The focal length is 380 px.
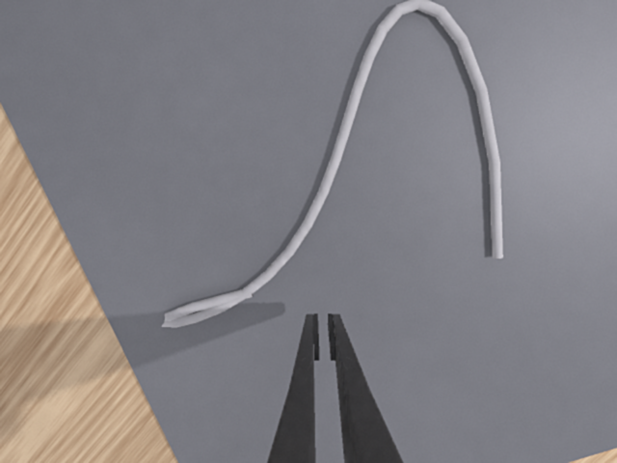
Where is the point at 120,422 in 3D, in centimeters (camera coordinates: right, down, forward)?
(-9.7, 9.8, 19.7)

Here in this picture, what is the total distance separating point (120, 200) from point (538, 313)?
20.5cm

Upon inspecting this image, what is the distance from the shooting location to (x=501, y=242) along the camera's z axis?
0.175 meters

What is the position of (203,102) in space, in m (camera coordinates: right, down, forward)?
(-0.045, -0.055, 0.163)

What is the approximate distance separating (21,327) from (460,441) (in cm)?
22.9

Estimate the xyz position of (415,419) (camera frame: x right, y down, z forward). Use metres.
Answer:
(0.056, 0.097, 0.198)

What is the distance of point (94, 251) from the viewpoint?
0.576 ft

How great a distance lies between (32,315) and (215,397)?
0.097 m

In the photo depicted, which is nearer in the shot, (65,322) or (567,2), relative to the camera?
(567,2)

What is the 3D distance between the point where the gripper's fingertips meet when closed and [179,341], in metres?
0.075

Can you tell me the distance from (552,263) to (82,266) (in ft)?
0.727

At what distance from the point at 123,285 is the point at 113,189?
4.5 cm

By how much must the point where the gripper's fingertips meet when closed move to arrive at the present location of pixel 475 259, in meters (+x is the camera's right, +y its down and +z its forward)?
(0.073, -0.023, 0.020)

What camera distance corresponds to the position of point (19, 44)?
157 millimetres

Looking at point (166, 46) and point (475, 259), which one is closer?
point (166, 46)

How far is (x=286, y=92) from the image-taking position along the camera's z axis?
0.163 m

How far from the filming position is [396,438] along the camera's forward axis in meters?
0.200

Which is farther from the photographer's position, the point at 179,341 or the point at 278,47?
the point at 179,341

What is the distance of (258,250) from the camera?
0.581ft

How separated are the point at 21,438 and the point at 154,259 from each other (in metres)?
0.123

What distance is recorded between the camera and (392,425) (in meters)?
0.198

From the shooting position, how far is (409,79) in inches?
6.42

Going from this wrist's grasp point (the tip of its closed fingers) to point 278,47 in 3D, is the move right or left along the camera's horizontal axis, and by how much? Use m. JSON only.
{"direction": "left", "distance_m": 0.019}

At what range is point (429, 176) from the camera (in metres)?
0.172
